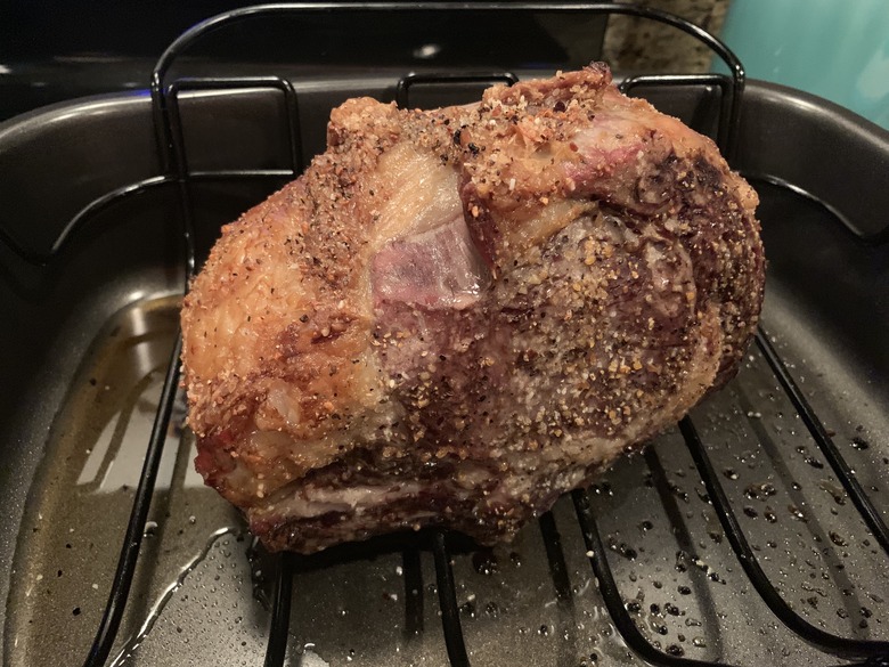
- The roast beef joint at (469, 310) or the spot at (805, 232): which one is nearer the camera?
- the roast beef joint at (469, 310)
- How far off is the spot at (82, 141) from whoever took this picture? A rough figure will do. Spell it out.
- forty-five centimetres
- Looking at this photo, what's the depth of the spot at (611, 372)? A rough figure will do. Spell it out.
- thirty-six centimetres
